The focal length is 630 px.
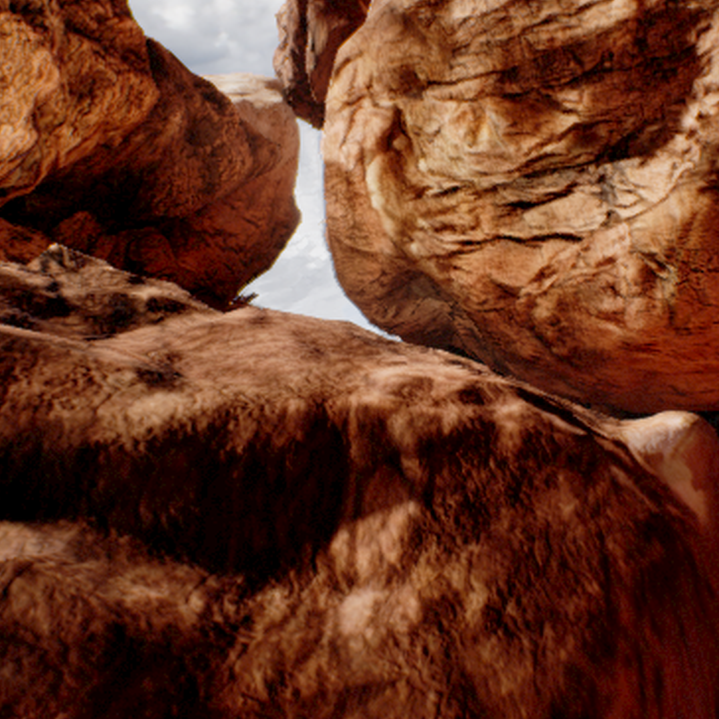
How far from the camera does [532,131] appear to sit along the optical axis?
896 inches

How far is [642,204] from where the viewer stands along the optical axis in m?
20.4

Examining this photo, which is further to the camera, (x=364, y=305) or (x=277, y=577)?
(x=364, y=305)

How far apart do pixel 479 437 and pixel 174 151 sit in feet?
115

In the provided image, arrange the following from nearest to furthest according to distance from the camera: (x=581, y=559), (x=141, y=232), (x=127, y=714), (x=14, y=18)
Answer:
(x=127, y=714) → (x=581, y=559) → (x=14, y=18) → (x=141, y=232)

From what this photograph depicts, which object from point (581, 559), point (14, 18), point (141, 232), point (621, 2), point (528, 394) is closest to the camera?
point (581, 559)

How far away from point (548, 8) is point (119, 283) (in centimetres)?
1862

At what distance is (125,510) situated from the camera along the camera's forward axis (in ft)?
16.5

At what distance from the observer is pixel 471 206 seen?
23.8m

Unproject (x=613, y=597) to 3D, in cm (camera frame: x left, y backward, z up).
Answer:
(-209, -515, -193)

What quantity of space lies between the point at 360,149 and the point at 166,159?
15160 millimetres

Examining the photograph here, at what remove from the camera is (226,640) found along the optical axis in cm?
437

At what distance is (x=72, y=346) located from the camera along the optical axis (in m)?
6.15

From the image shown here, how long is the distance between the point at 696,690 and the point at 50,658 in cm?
500

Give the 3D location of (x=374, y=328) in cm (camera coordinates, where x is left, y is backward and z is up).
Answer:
(-176, -6567, 335)

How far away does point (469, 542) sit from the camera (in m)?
5.21

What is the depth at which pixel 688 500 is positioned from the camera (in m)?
6.50

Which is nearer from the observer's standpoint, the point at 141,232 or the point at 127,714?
the point at 127,714

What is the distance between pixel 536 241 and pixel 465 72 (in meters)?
7.28

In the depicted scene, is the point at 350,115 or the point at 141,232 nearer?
the point at 350,115

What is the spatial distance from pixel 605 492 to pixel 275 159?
139 feet

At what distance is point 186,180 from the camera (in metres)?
37.7

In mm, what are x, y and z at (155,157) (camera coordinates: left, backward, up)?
(11387, -36020, 11520)
